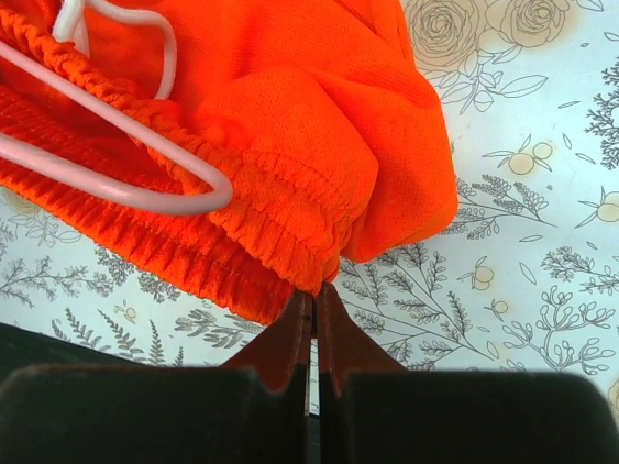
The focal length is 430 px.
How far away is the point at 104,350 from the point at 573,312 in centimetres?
30.8

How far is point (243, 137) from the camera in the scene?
0.175 m

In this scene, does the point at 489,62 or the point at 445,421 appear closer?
the point at 445,421

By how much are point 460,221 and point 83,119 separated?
0.617ft

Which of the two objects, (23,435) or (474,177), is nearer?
(23,435)

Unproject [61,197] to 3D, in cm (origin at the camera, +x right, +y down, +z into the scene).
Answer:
(-8.7, -1.2, 15.3)

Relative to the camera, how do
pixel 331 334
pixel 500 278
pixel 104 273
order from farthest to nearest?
pixel 104 273, pixel 500 278, pixel 331 334

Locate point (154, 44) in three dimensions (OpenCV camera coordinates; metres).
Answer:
(-0.082, -0.099, 0.230)

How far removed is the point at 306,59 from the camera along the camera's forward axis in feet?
0.689

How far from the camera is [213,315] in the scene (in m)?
0.283

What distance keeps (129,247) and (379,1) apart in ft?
0.509

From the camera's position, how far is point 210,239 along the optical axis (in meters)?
0.162

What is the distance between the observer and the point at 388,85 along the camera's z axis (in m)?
0.196

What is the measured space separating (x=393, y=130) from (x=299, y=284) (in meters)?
0.088

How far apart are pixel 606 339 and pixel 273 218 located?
189 millimetres

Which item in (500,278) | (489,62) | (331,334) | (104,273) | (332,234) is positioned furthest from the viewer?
(104,273)

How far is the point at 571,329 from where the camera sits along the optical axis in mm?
220

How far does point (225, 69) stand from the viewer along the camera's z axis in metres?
0.224

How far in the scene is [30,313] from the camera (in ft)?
1.088

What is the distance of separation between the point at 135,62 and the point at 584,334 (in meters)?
0.277

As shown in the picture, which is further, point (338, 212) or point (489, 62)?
point (489, 62)

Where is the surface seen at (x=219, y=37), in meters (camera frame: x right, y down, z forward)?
(-0.045, -0.098, 0.219)

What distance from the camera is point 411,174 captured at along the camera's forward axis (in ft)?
0.624
